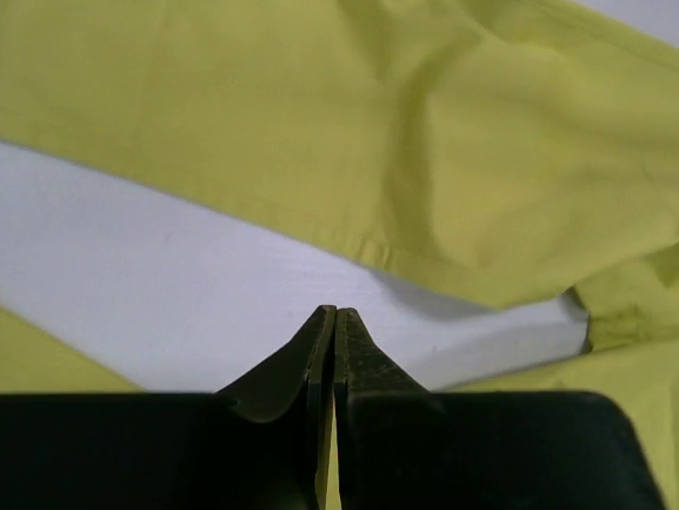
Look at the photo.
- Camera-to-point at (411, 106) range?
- 32.4 cm
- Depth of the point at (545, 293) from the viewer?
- 28.8 cm
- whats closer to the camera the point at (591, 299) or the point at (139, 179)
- the point at (139, 179)
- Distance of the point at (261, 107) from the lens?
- 31.0 cm
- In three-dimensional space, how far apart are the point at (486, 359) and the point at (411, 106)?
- 19.0 cm
